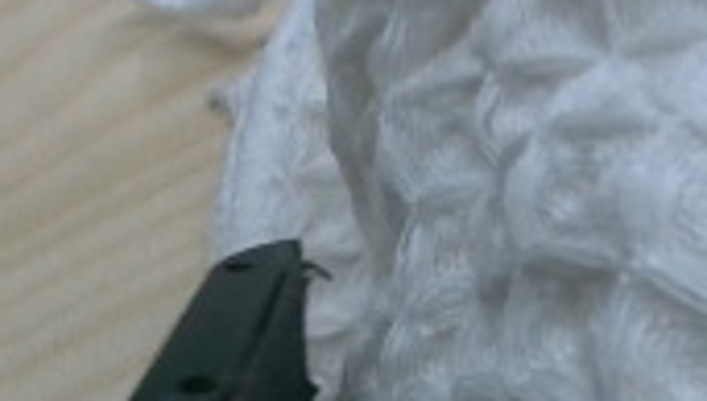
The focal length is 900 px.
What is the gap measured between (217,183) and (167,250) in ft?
0.04

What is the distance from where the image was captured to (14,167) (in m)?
0.15

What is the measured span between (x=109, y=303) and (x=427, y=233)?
7.8cm

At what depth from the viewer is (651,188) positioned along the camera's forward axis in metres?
0.06

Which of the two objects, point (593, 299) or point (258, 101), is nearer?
point (593, 299)

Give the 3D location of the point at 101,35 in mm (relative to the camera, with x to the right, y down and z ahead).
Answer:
(-44, -29, 163)

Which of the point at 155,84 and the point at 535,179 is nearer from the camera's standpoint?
the point at 535,179

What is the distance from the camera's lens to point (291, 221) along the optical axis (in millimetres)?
112

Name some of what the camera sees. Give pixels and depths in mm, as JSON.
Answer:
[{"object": "cloth", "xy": [626, 225], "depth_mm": 64}]

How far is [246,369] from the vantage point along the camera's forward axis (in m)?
0.08

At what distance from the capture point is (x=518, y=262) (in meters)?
0.07

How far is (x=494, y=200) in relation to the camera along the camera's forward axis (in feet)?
0.23

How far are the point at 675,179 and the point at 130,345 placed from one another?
9.4cm

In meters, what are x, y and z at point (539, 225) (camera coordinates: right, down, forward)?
(0.014, 0.002, 0.067)

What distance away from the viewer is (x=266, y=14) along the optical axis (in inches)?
6.19

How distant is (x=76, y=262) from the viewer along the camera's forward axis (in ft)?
0.47

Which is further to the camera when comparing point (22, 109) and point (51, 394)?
point (22, 109)
